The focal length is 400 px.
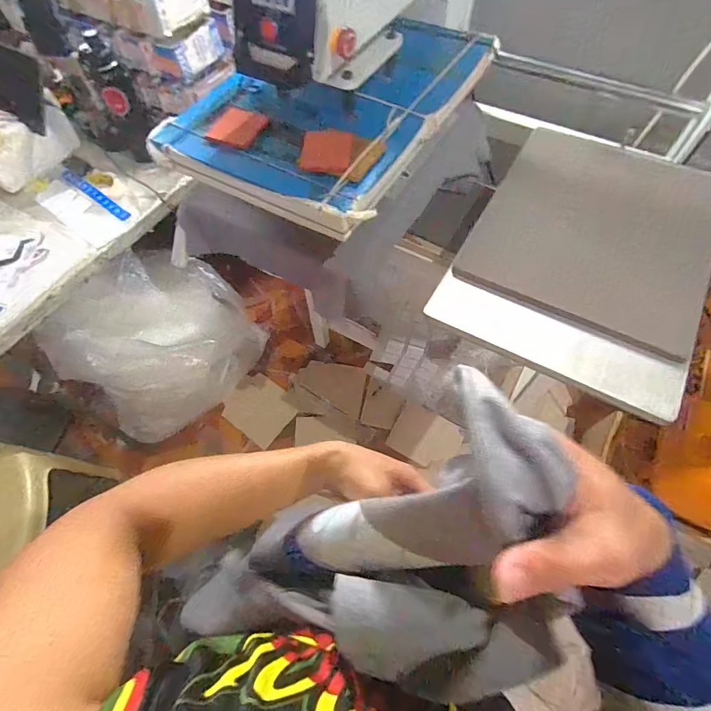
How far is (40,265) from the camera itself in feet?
3.071

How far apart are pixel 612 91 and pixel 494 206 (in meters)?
0.572

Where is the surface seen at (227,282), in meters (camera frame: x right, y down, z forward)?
(-0.399, -0.226, 1.240)

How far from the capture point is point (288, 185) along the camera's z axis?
675mm

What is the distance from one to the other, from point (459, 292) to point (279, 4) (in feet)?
1.645

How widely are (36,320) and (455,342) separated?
1088 millimetres

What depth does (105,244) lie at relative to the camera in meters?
0.951

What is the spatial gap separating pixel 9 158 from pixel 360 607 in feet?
4.469

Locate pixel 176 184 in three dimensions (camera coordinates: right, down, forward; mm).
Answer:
(-467, -446, 1042)

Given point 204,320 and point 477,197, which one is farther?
point 204,320

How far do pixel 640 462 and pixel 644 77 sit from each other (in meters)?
1.002

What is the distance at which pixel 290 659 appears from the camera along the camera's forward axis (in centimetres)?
24.8

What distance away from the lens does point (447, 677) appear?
0.792 ft

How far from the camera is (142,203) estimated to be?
1034 mm

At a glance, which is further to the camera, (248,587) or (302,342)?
(302,342)

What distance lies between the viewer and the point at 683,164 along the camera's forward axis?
3.139 feet

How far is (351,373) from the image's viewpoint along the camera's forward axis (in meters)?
1.625

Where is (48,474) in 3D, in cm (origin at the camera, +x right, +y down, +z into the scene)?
(-83.7, 32.4, 108.8)

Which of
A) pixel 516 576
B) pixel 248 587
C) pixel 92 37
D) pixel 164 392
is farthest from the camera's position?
pixel 164 392

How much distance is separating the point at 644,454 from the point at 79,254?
1587 mm

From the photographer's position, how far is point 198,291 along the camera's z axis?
4.028 feet

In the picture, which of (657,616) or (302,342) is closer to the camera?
(657,616)

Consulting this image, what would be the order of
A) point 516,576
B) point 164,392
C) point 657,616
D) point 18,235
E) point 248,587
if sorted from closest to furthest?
point 516,576 < point 657,616 < point 248,587 < point 18,235 < point 164,392
